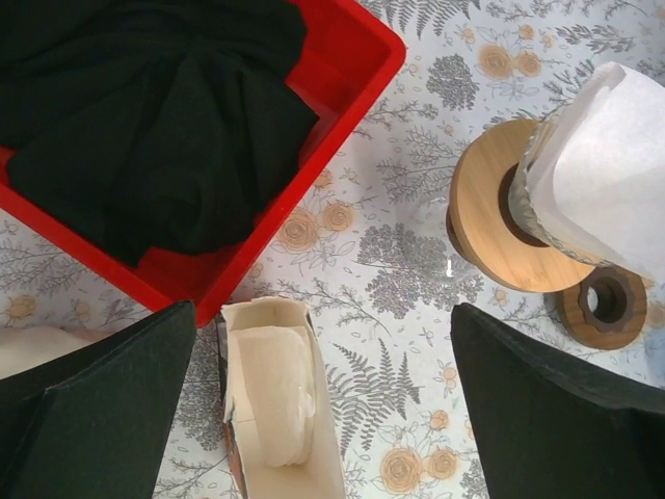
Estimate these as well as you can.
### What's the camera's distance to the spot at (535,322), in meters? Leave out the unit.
0.451

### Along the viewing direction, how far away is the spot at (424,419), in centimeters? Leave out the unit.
41.2

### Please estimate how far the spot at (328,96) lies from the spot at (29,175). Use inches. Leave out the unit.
10.2

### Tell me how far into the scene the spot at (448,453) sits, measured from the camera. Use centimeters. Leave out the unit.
41.3

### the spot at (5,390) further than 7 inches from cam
Nope

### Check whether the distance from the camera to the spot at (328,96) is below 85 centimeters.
Yep

